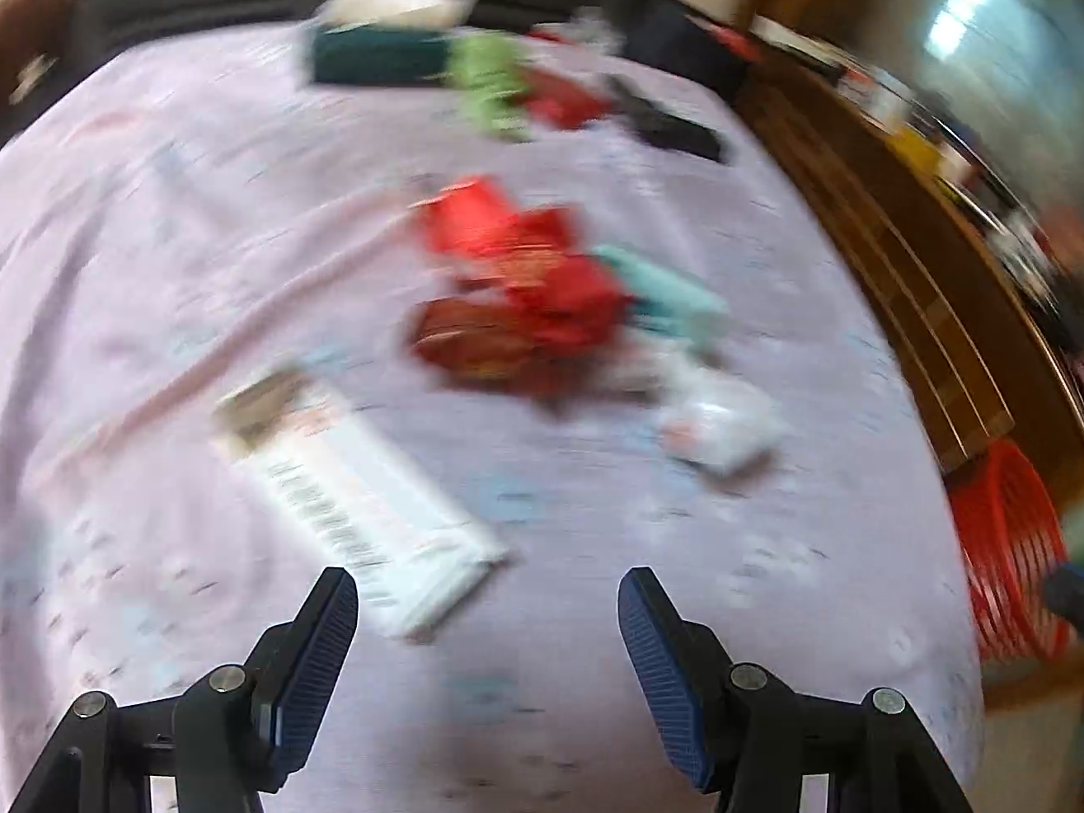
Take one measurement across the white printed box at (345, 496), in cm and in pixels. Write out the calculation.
True size ≈ 5.3 cm
Endpoints: (300, 542), (394, 448)
Apparent size = sqrt((394 - 300)^2 + (542 - 448)^2) = 133 px
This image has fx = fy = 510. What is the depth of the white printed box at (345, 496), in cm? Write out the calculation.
Distance from the camera = focal length * true size / apparent size = 510 * 5.3 / 133 = 20.3 cm
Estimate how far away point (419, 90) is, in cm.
38.6
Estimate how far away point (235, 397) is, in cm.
17.5
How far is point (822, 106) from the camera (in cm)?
69.8
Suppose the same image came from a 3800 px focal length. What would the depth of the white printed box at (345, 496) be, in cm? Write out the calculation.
Distance from the camera = focal length * true size / apparent size = 3800 * 5.3 / 133 = 151.4 cm
